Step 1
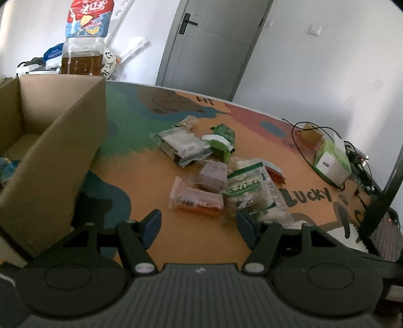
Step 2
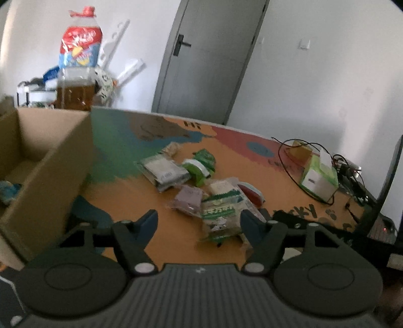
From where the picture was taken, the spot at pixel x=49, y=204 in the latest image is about 12 centimeters away.
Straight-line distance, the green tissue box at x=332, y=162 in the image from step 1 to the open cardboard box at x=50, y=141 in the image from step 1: 50 centimeters.
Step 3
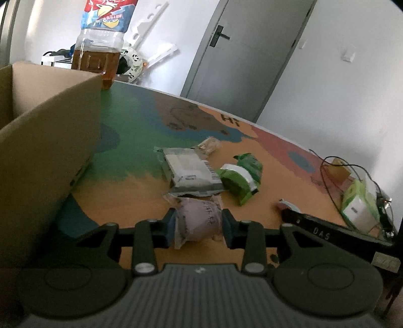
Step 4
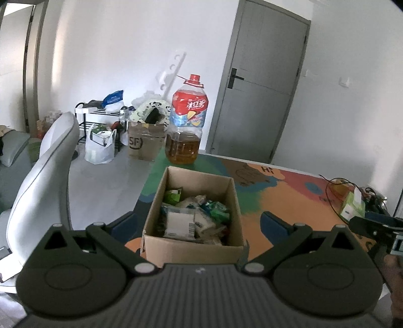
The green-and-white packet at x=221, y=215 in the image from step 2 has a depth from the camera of 23 centimeters.
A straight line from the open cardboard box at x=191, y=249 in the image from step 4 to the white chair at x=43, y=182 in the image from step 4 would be 29 centimeters long.
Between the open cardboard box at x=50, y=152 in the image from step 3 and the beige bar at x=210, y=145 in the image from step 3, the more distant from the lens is the beige bar.
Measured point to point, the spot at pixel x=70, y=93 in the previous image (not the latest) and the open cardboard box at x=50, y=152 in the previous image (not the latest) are 4 centimeters apart.
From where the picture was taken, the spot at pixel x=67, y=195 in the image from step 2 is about 16 centimeters away.
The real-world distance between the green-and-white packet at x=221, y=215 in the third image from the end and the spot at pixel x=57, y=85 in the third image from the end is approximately 46 centimeters.
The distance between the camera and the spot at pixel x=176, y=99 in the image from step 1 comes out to 45 centimeters.
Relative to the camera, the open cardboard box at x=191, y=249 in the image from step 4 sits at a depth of 25 centimeters.
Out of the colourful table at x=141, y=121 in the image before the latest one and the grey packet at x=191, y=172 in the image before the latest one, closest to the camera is the grey packet.
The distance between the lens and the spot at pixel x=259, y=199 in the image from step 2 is 32 centimeters.
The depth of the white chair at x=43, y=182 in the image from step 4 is 25 centimeters.
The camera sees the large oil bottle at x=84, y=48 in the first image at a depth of 29 centimeters.
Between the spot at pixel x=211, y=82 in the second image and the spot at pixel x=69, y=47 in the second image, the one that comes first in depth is the spot at pixel x=69, y=47 in the second image.
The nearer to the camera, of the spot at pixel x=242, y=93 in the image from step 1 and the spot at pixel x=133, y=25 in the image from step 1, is the spot at pixel x=133, y=25 in the image from step 1.
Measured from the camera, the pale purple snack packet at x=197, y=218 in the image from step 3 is 14 centimeters away.
